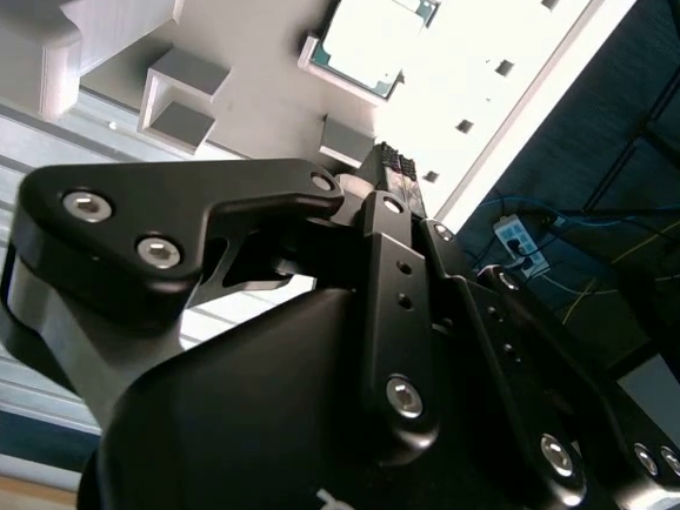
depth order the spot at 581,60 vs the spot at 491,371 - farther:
the spot at 581,60
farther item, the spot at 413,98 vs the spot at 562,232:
the spot at 562,232
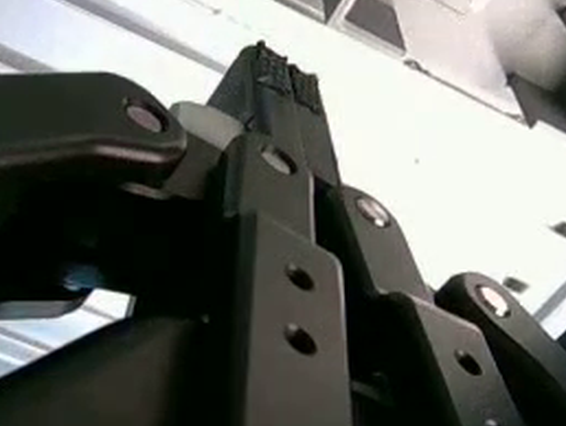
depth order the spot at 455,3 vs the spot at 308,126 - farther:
the spot at 455,3
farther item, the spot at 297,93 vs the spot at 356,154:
the spot at 356,154
